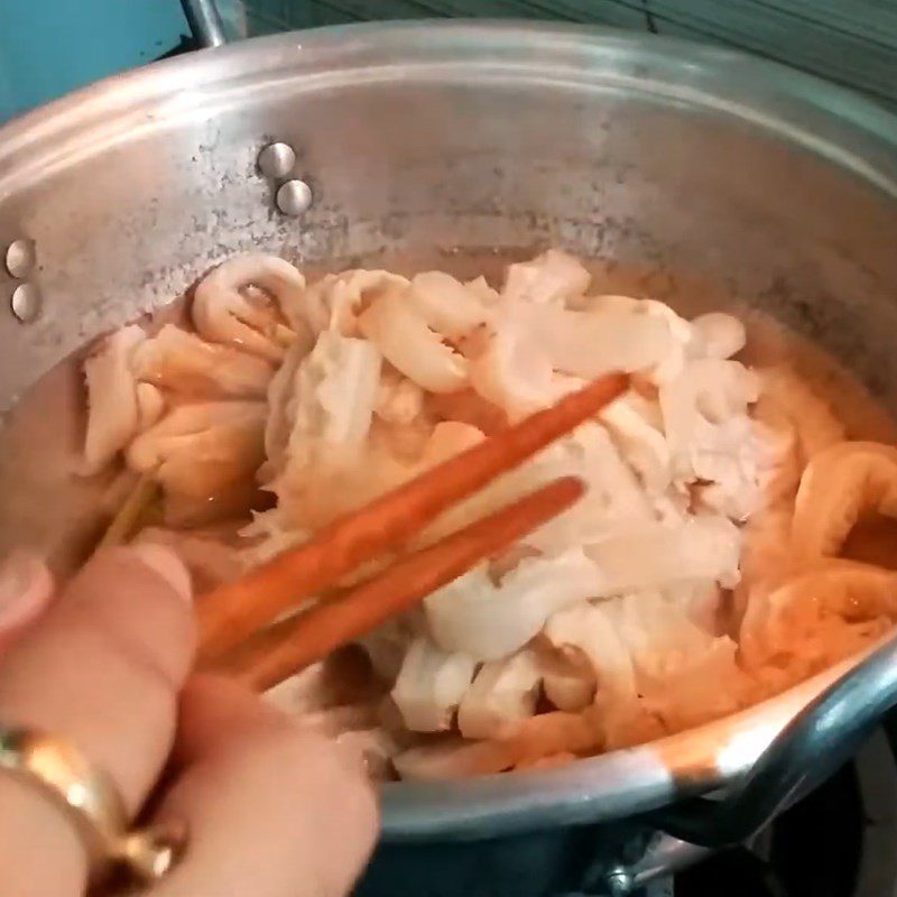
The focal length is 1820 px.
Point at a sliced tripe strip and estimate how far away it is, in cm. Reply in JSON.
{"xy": [111, 398], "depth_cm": 56.8}
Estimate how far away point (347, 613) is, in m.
0.434
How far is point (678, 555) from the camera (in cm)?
49.7
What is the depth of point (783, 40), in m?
0.587
